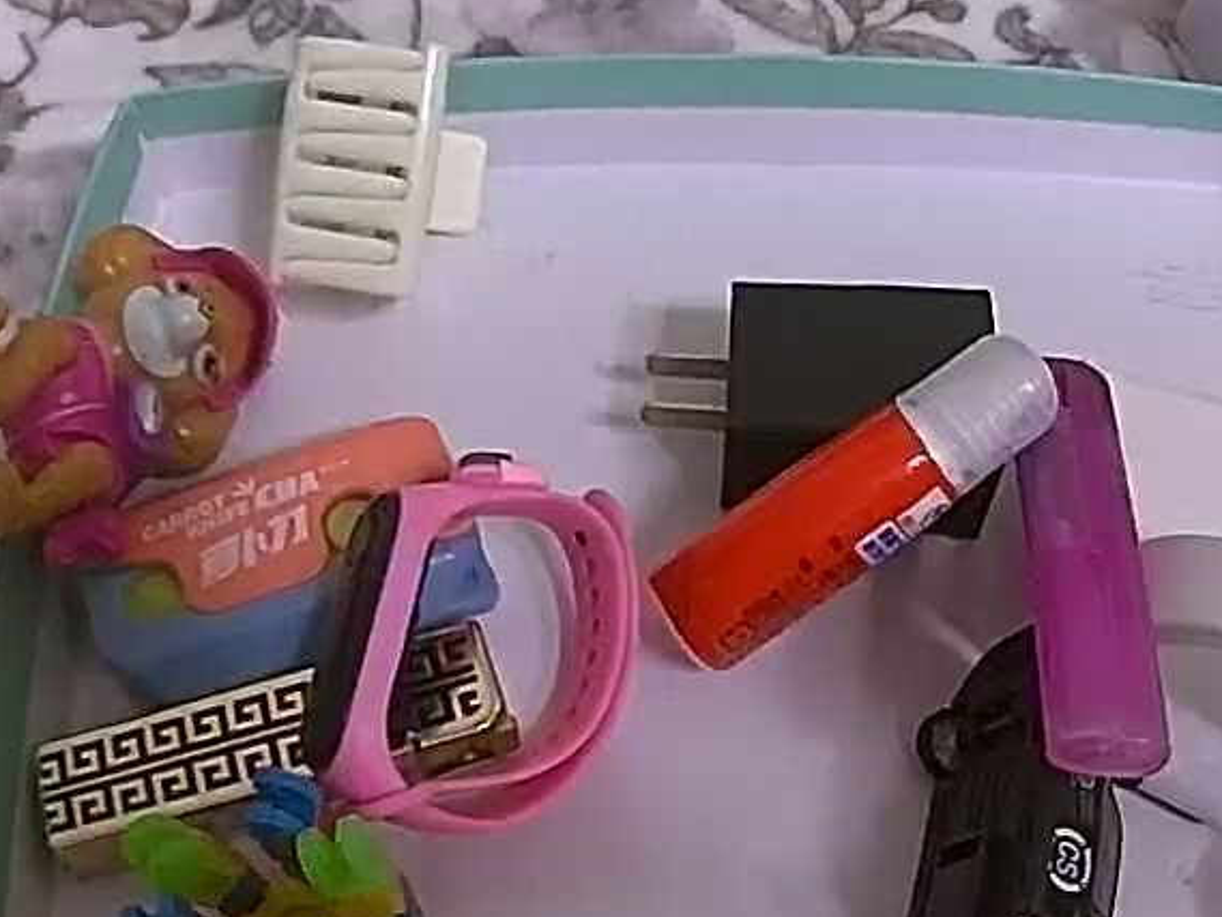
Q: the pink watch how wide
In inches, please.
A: 2.0 inches
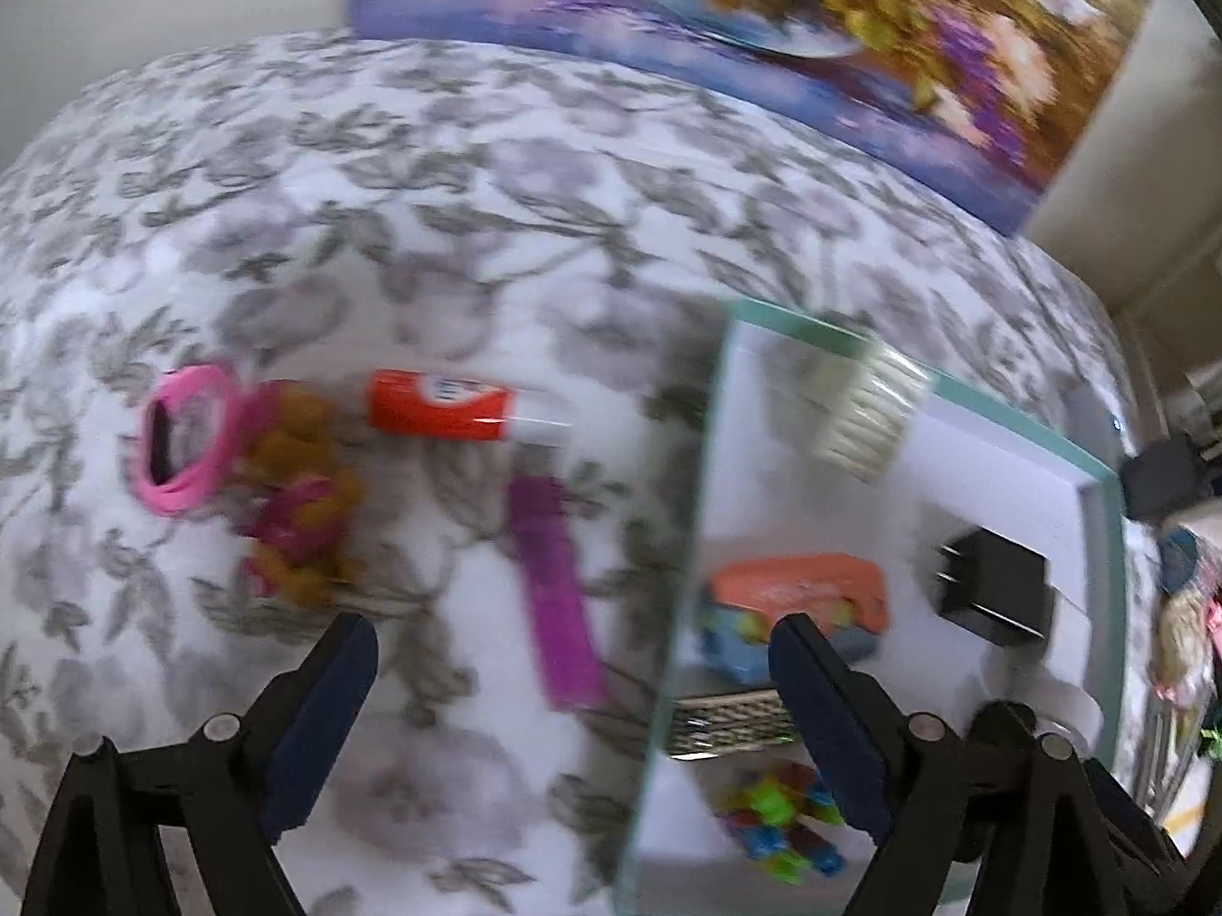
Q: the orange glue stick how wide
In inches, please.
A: 0.8 inches
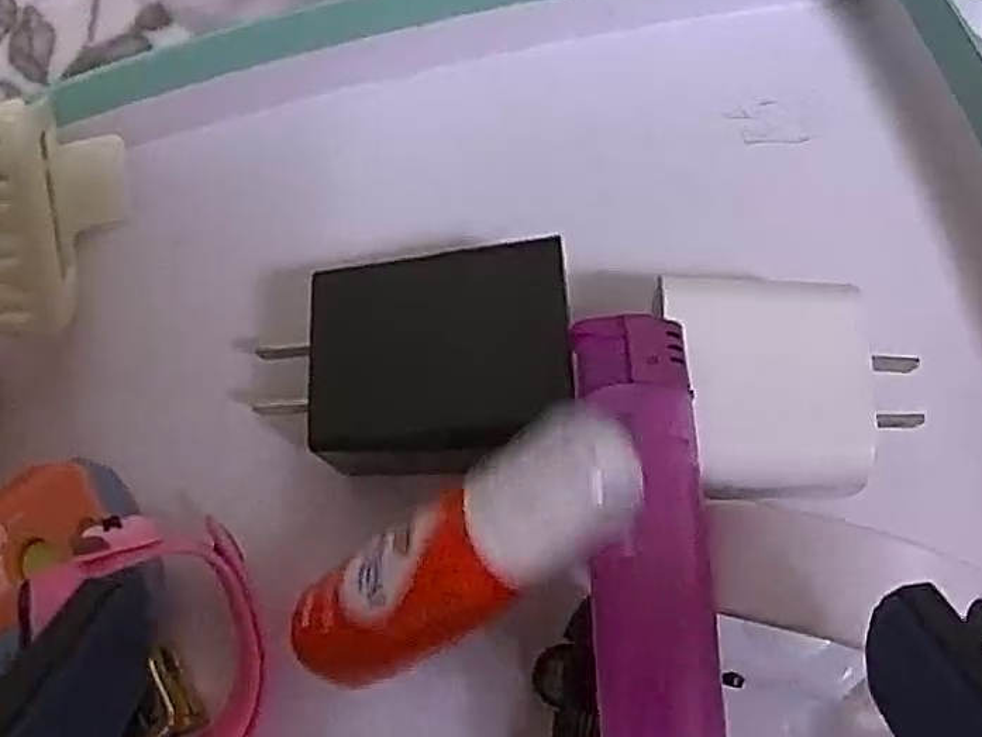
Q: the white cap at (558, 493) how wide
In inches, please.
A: 1.1 inches
